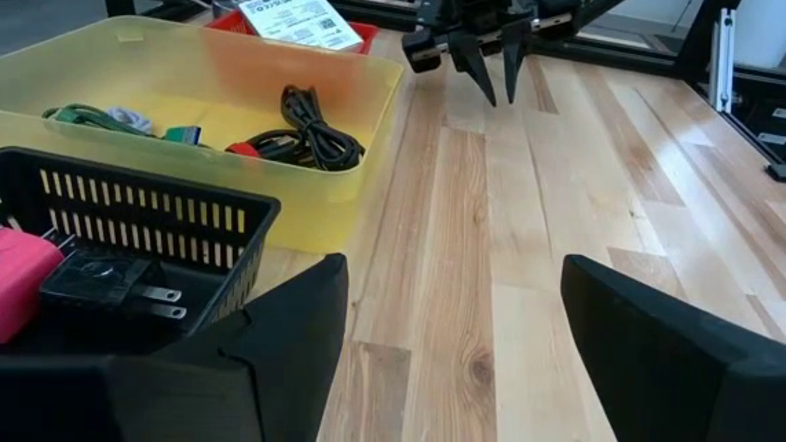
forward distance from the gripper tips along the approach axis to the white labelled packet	0.40 m
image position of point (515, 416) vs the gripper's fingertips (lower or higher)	lower
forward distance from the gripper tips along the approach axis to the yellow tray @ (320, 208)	0.14 m
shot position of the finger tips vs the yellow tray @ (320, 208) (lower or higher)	lower
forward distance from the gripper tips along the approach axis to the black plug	0.08 m
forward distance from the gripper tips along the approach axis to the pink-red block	0.07 m
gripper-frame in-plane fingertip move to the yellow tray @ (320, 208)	left 0.07 m; down 0.04 m
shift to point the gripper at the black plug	left 0.15 m; down 0.05 m
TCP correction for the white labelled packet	left 0.14 m; up 0.08 m
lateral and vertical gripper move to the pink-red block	left 0.19 m; down 0.05 m
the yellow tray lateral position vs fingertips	left 0.07 m
